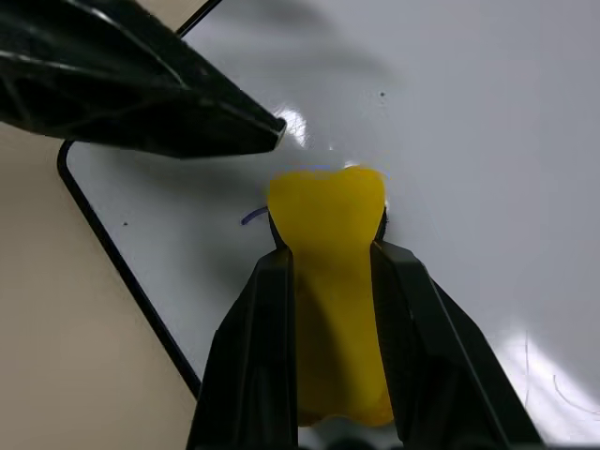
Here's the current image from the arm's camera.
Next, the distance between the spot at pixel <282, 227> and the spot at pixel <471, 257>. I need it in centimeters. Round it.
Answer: I get 6 centimeters.
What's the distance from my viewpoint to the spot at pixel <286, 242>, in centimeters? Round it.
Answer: Roughly 10 centimeters from the viewpoint.
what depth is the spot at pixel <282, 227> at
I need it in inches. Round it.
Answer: Approximately 4 inches.
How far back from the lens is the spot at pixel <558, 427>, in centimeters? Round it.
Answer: 10 centimeters, roughly.
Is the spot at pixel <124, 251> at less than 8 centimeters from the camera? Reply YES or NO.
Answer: NO
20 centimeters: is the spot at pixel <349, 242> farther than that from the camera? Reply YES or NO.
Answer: NO
